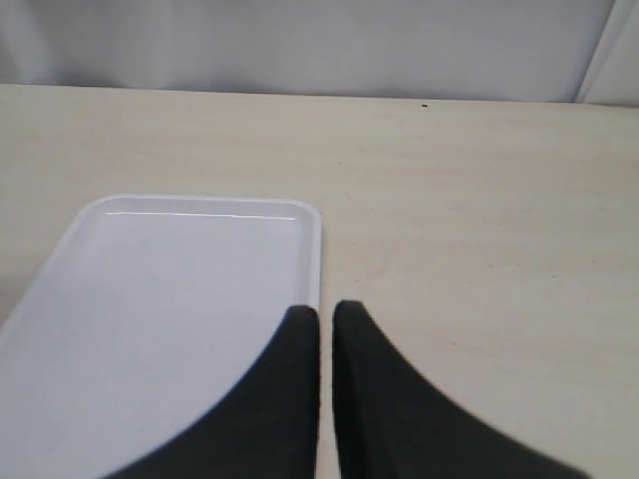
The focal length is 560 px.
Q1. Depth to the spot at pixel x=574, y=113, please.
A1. The spot at pixel x=574, y=113 appears at a camera distance of 25.4 in.

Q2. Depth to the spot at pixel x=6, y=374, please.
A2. The spot at pixel x=6, y=374 appears at a camera distance of 13.1 in.

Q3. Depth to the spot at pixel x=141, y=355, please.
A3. The spot at pixel x=141, y=355 appears at a camera distance of 13.7 in.

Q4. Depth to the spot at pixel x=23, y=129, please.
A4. The spot at pixel x=23, y=129 appears at a camera distance of 22.8 in.

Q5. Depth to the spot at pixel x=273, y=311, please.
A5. The spot at pixel x=273, y=311 appears at a camera distance of 14.9 in.

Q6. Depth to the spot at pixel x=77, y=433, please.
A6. The spot at pixel x=77, y=433 appears at a camera distance of 12.0 in.

